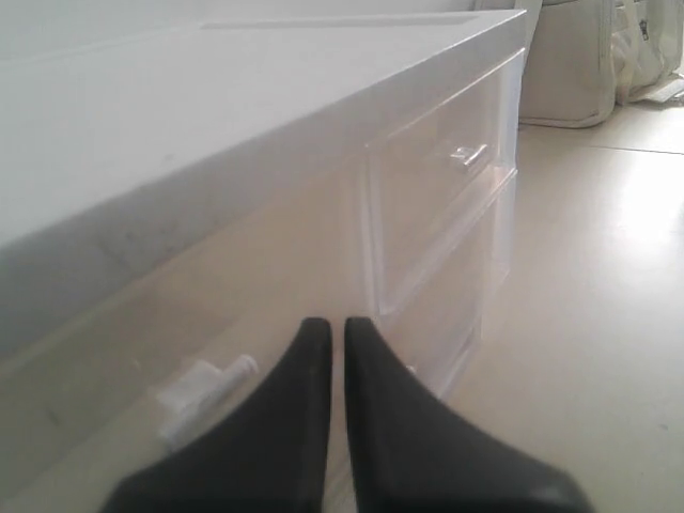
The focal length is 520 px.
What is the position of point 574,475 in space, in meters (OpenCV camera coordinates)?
(0.131, 0.135, 0.297)

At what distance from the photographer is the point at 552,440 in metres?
0.318

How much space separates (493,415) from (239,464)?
31.4 centimetres

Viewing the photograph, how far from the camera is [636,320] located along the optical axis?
15.66 inches

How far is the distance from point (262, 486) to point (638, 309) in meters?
0.429

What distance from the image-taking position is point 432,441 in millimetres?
63

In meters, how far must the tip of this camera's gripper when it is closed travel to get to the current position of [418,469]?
0.065

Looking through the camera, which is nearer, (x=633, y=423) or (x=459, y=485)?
(x=459, y=485)

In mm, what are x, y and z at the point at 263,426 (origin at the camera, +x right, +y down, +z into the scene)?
(-10, 25, 69)

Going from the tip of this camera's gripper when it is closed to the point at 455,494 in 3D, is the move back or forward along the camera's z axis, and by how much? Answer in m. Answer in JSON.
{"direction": "back", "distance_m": 0.070}

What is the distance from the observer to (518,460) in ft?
0.186

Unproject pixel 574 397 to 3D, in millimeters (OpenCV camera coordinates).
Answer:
(152, 106, 344)

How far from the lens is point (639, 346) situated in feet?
1.223

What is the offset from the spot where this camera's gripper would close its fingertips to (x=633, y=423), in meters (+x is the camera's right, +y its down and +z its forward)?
(0.174, 0.083, 0.200)

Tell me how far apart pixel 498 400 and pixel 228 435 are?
31.6cm

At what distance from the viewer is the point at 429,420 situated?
0.229 ft

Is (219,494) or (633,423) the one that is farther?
(633,423)

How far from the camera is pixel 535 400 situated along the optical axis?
0.346 metres

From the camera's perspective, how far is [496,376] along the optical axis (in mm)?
366

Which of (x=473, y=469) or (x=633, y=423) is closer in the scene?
(x=473, y=469)

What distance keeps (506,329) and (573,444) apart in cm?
10.8

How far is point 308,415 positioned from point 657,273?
0.459 metres

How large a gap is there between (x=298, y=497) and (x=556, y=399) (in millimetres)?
340

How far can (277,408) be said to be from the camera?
0.246 feet
